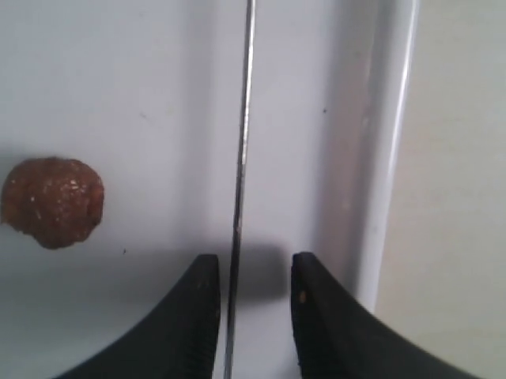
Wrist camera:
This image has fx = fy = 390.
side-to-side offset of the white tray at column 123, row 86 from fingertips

3.7 centimeters to the left

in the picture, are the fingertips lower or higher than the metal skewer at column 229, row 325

higher

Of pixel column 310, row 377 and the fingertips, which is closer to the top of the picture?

the fingertips

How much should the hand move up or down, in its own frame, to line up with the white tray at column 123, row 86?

5.8 centimeters up

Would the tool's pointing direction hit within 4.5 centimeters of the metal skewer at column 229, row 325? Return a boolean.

true

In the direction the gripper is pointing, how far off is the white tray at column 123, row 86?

about 1.2 centimeters

